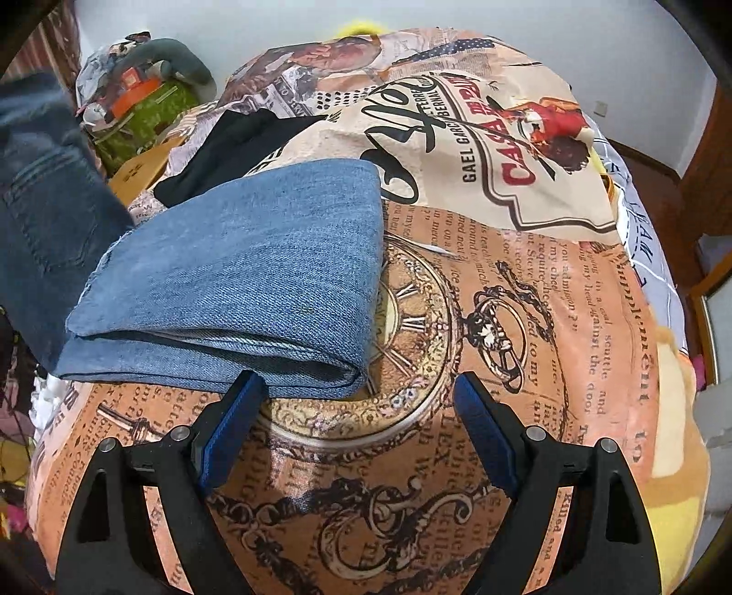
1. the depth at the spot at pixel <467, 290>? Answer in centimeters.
16.2 cm
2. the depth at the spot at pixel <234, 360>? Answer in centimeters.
11.2 cm
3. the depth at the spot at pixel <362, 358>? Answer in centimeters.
10.3 cm
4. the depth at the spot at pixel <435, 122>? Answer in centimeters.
23.2 cm
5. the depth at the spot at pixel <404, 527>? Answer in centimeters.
8.3 cm
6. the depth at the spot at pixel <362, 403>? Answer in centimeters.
11.5 cm
